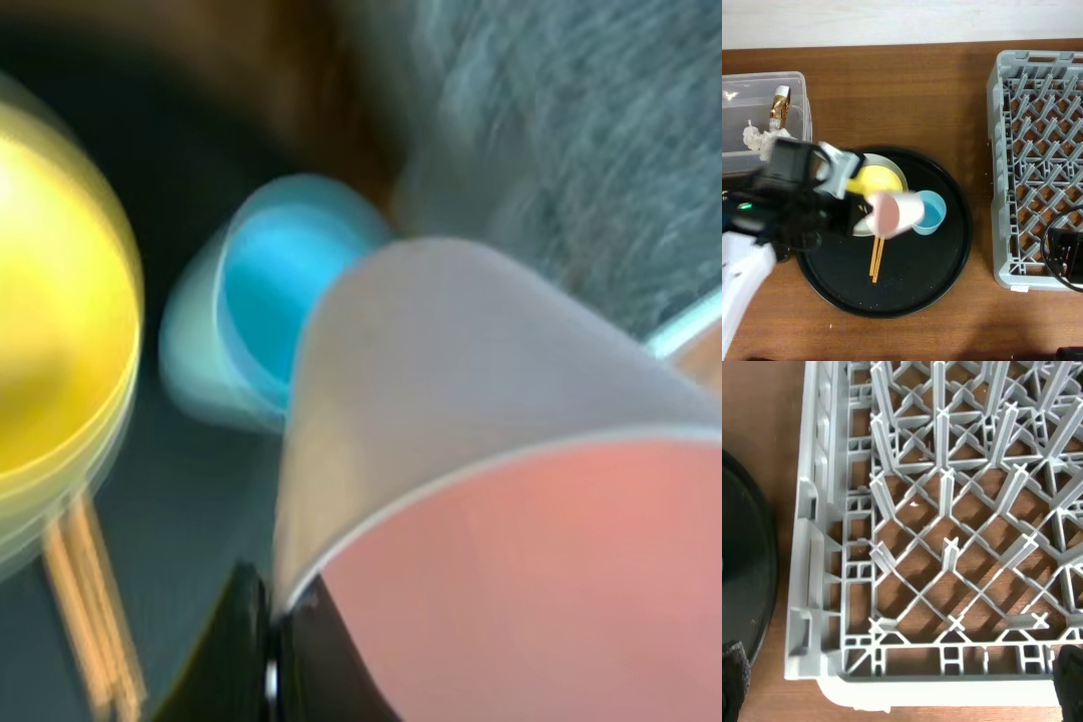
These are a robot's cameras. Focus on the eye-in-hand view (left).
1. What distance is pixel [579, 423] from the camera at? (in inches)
~2.9 inches
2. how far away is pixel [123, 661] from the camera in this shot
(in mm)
~252 millimetres
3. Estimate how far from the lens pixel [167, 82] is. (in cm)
~28.7 centimetres
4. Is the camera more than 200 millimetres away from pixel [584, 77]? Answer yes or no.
yes
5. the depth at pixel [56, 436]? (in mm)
~200 millimetres
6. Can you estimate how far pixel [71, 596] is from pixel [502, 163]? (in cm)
~27.5 centimetres
